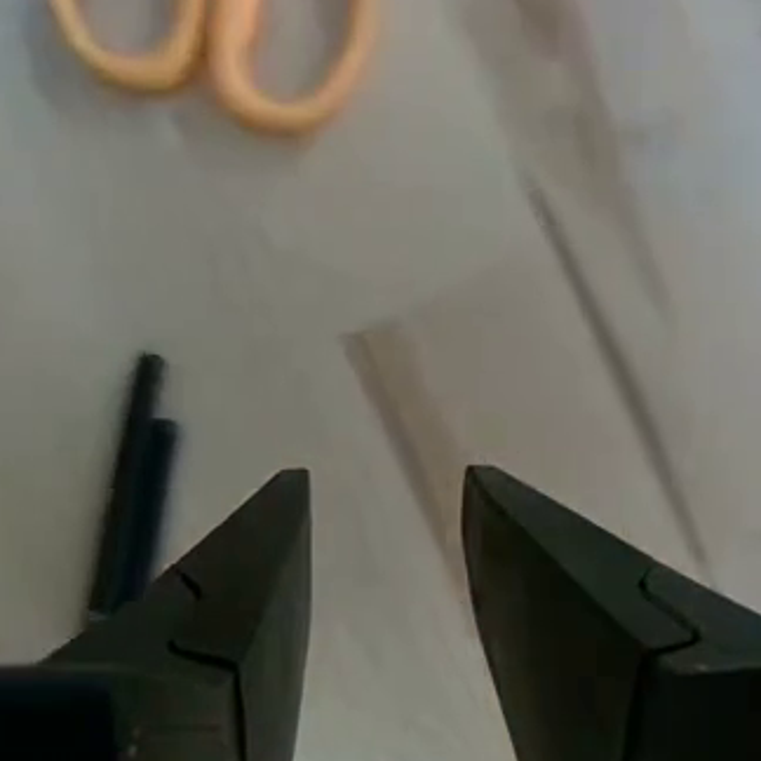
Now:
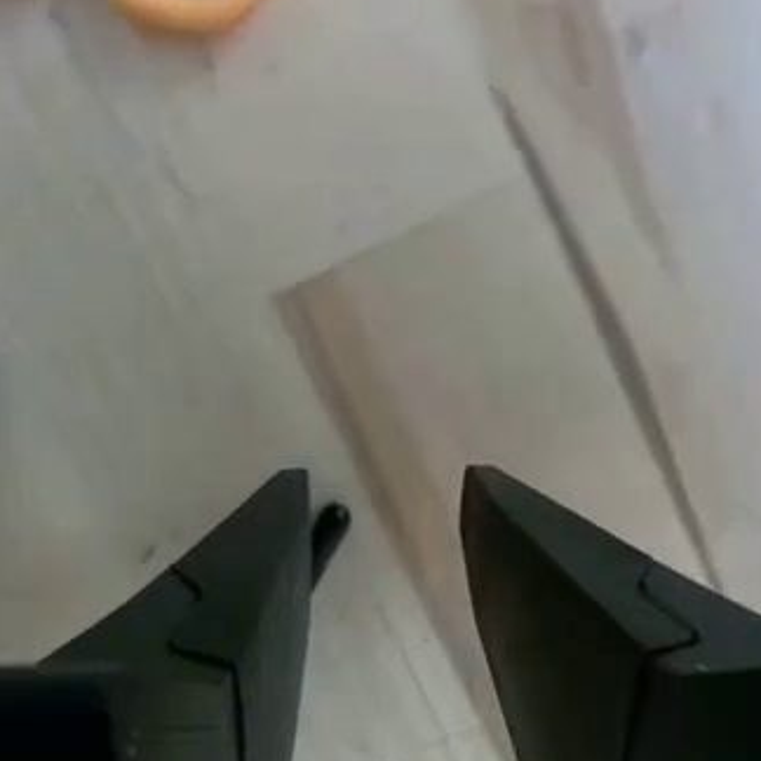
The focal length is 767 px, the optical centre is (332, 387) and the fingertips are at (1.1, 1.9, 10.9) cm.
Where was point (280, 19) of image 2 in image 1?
[355, 122]
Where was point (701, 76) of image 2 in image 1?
[694, 169]
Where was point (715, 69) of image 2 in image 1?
[705, 161]
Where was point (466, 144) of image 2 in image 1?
[498, 216]
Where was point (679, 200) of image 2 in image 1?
[677, 265]
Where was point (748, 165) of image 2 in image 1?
[735, 238]
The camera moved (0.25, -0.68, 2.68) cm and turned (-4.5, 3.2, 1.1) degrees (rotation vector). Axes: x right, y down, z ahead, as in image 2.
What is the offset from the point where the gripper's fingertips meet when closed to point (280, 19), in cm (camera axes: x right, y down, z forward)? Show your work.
In image 1: (355, 122)
Lens distortion: small
With the camera's turn undone = (355, 122) rotated by (4.5, -3.2, -1.1) degrees = (306, 53)
Shift in y = 53 − 19 = 34 px
Pixels from centre = 53 − 387 = -334 px
Depth = (focal length × move down − pixels from centre × move ahead) ÷ shift = (767 × (-0.68) − (-334) × 2.68) ÷ 34 = (-521.56 − (-895.12)) ÷ 34 = 373.56 ÷ 34 = 11.0 cm
Right of the camera = (x − centre x) × depth ÷ focal length = (280 − 332) × 11.0 ÷ 767 = -0.7 cm
Down from the camera = (y − centre y) × depth ÷ focal length = (19 − 387) × 11.0 ÷ 767 = -5.3 cm
Offset = (right, down, depth) − fingertips = (-0.7, -5.3, 11.0) − (1.1, 1.9, 10.9) = (-1.8, -7.2, 0.1) cm
Is that point where the fingertips would close? no
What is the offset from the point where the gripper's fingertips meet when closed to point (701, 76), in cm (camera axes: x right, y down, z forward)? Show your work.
In image 1: (694, 169)
Lens distortion: small
With the camera's turn undone = (694, 169) rotated by (4.5, -3.2, -1.1) degrees = (647, 102)
Shift in x = 647 − 701 = -54 px
Pixels from centre = 647 − 332 = 315 px
Depth = (focal length × move right − pixels from centre × move ahead) ÷ shift = (767 × 0.25 − 315 × 2.68) ÷ (-54) = (191.75 − 844.2) ÷ (-54) = -652.45 ÷ (-54) = 12.1 cm
Right of the camera = (x − centre x) × depth ÷ focal length = (701 − 332) × 12.1 ÷ 767 = 5.8 cm
Down from the camera = (y − centre y) × depth ÷ focal length = (76 − 387) × 12.1 ÷ 767 = -4.9 cm
Offset = (right, down, depth) − fingertips = (5.8, -4.9, 12.1) − (1.1, 1.9, 10.9) = (4.7, -6.8, 1.2) cm
Is that point where the fingertips would close? no
